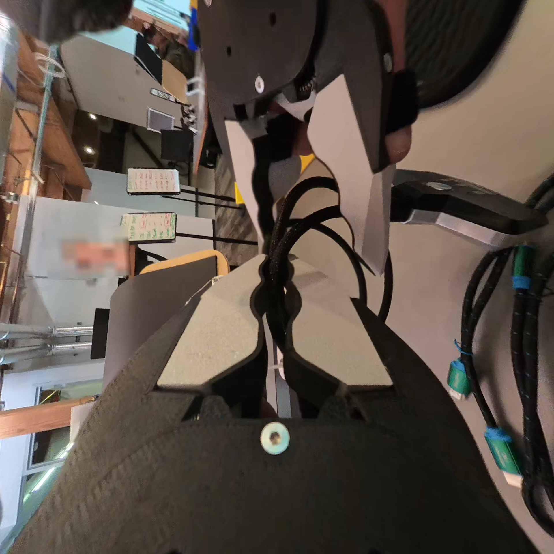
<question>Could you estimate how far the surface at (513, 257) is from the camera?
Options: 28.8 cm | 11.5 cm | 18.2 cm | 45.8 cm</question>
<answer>18.2 cm</answer>
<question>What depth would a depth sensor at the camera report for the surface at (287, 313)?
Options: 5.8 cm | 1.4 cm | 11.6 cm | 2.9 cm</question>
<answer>11.6 cm</answer>
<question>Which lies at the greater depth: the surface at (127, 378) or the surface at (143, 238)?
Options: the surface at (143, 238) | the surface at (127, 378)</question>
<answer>the surface at (143, 238)</answer>
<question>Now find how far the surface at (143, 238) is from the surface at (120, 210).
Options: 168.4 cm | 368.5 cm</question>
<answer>368.5 cm</answer>
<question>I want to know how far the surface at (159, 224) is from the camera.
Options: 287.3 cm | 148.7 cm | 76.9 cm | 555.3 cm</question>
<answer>148.7 cm</answer>
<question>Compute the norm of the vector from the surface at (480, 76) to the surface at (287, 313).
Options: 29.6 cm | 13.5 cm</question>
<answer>29.6 cm</answer>
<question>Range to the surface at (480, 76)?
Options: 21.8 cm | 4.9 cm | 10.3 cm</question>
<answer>21.8 cm</answer>
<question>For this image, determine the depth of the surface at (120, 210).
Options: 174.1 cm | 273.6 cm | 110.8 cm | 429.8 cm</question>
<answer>429.8 cm</answer>
